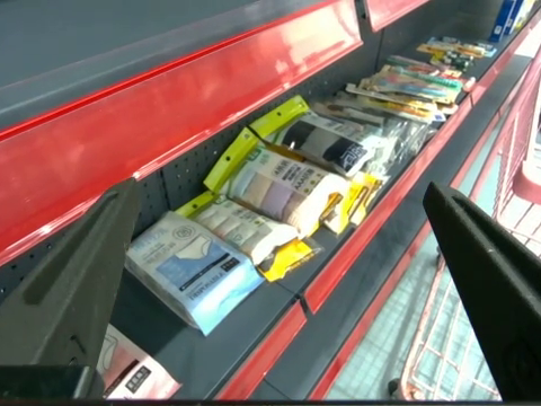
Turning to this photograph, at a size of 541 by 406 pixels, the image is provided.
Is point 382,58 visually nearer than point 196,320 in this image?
No

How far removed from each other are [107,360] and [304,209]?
369 mm

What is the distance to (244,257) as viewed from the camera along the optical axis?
1.862 ft

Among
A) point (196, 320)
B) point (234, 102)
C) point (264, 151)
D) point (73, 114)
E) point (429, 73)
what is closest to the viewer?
point (73, 114)

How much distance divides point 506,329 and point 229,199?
0.652 m

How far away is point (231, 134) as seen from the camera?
75.1 centimetres

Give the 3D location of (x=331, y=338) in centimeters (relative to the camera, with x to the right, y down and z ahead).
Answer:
(15.1, 33.7, 92.3)

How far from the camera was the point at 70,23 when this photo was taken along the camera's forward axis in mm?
206

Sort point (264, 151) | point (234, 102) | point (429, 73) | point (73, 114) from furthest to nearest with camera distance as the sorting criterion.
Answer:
1. point (429, 73)
2. point (264, 151)
3. point (234, 102)
4. point (73, 114)

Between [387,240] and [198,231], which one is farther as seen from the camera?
[387,240]

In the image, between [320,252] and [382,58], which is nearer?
[320,252]

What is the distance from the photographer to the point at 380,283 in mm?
1056

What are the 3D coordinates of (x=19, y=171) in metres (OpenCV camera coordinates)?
(-0.097, -0.012, 0.140)

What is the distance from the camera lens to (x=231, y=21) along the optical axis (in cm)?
20.1

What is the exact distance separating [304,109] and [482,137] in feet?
3.491

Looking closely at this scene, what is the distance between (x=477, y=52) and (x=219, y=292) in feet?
4.182

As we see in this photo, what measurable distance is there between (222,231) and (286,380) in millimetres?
436

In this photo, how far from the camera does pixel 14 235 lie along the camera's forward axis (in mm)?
141

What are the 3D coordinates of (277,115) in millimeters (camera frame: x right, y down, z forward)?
(14, -186, 800)

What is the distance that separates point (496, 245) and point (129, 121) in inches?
5.85

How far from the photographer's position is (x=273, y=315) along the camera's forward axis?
1.801 feet

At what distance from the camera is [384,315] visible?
3.682 ft

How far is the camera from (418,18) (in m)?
1.284
